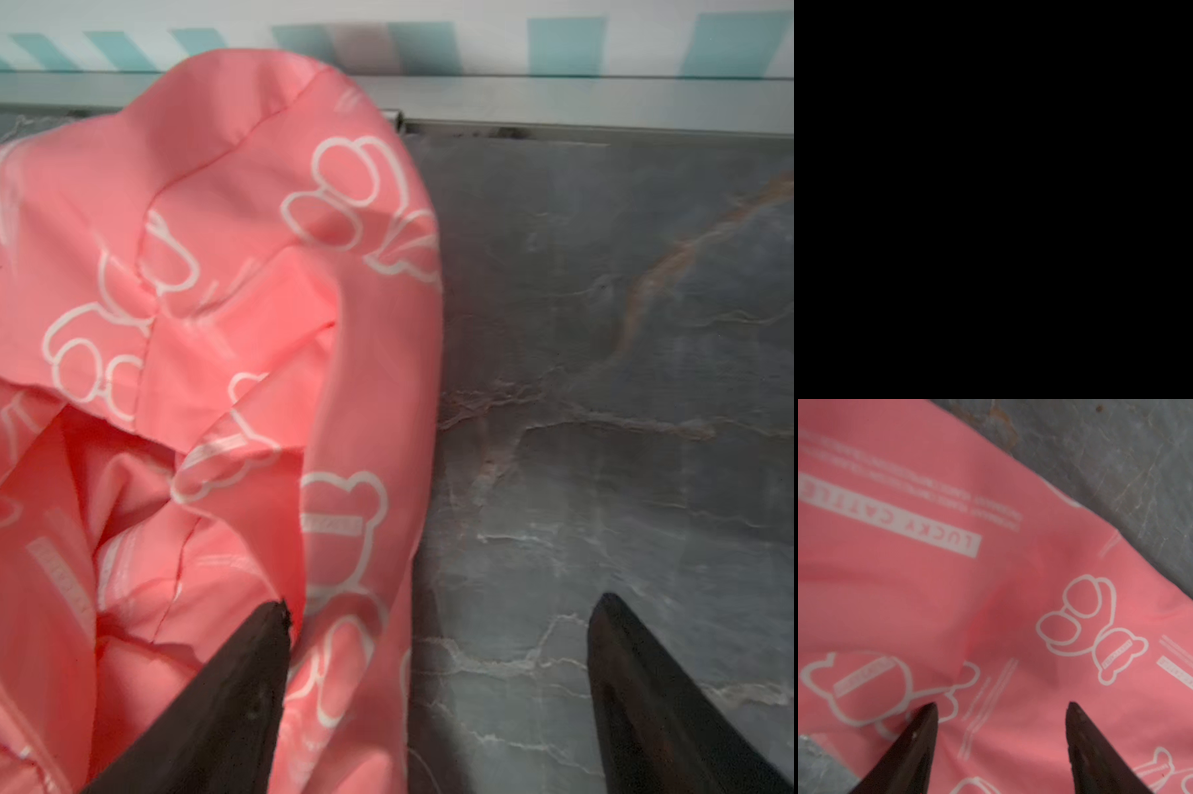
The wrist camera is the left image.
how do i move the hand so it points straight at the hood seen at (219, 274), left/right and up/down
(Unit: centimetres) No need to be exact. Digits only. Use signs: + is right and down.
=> (-6, -6)
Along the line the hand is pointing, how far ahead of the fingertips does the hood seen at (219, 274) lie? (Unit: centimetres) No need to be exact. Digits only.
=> 6
